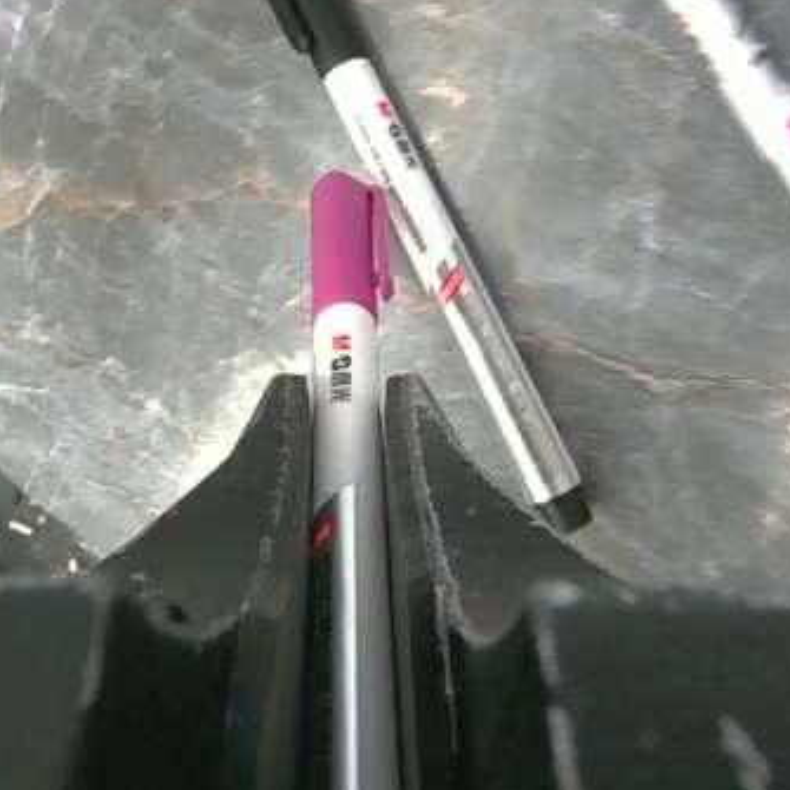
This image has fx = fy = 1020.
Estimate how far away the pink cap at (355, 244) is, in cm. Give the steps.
Real span ≈ 1.3 cm
Endpoints: (312, 244), (387, 244)
Apparent span = 387 - 312 = 75 px
Depth = focal length · real span / apparent span = 1020 · 1.3 / 75 = 17.7 cm
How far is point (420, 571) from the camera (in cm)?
8.2
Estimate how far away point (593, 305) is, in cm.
19.5
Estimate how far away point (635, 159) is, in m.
0.19
